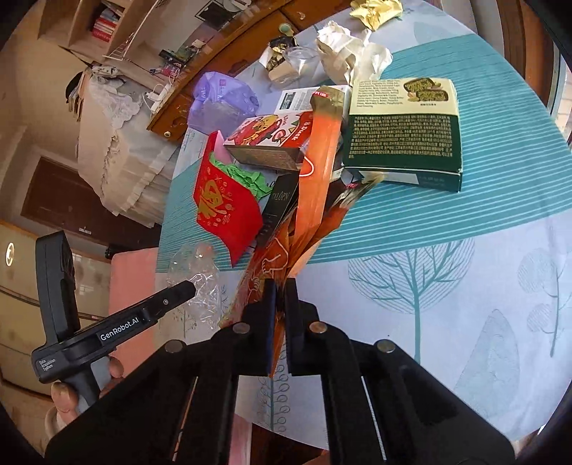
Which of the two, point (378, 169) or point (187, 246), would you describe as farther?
point (187, 246)

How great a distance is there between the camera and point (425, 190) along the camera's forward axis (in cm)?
13.8

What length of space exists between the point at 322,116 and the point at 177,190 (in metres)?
0.40

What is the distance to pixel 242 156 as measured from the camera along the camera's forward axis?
0.24 meters

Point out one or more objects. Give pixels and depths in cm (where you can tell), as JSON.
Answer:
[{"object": "orange foil packet", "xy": [315, 186], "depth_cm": 13.9}, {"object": "round table", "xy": [464, 286]}]

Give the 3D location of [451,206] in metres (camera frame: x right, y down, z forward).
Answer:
(0.124, -0.013, 0.122)

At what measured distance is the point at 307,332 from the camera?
7.7cm

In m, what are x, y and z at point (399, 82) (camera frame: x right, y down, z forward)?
(0.102, -0.120, 0.136)

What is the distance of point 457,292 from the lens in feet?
0.34

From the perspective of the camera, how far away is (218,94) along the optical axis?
11.28 inches

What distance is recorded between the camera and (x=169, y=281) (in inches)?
14.36

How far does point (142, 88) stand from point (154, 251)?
0.93 meters

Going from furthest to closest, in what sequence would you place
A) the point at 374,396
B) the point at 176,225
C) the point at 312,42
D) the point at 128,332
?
the point at 176,225 → the point at 312,42 → the point at 128,332 → the point at 374,396

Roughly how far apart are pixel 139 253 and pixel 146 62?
1.09 meters

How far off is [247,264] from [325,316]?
109 millimetres

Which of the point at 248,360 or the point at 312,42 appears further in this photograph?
the point at 312,42

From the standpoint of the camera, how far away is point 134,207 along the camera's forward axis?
5.448ft

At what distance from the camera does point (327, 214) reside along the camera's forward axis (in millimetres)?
149
